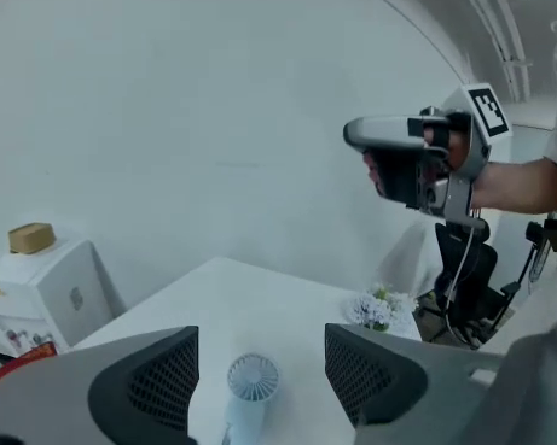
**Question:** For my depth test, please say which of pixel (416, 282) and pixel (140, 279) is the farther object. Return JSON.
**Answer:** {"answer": "pixel (416, 282)"}

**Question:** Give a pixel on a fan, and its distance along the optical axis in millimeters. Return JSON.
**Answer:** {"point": [247, 403], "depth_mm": 181}

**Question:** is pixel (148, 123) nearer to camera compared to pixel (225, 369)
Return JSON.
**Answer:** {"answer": false}

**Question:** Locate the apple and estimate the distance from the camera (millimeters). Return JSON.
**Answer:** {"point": null, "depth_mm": null}

